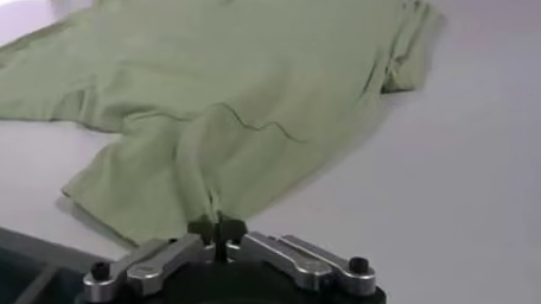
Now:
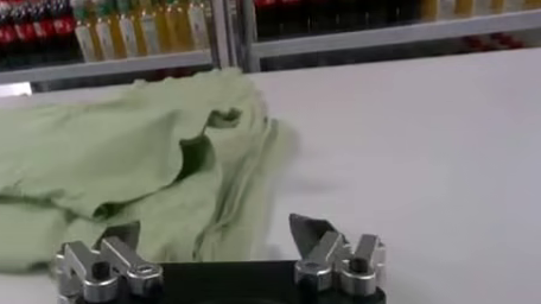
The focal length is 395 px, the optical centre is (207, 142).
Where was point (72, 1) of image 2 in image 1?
out of view
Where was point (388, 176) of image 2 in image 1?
[503, 64]
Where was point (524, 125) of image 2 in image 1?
out of view
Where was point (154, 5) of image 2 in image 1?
out of view
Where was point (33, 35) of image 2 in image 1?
out of view
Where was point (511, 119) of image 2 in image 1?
out of view
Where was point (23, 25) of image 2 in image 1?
out of view
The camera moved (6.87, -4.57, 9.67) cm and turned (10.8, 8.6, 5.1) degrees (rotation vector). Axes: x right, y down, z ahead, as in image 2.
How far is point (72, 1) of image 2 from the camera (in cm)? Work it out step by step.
Same point in image 1: out of view, so can't triangulate
Estimated depth ≈ 116.4 cm
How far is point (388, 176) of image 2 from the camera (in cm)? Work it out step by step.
Same point in image 1: (503, 64)
Lens distortion: small
Without the rotation = (503, 64) rotated by (-10.8, -8.6, -5.1) degrees = (410, 122)
Parallax in y = 122 - 176 = -54 px
Pixels from centre = 122 - 142 = -20 px
Depth = (focal length × move down - pixels from centre × move ahead) / parallax = (395 × (-4.57) - (-20) × 9.67) / (-54) = (-1805.15 - (-193.4)) / (-54) = -1611.75 / (-54) = 29.8 cm
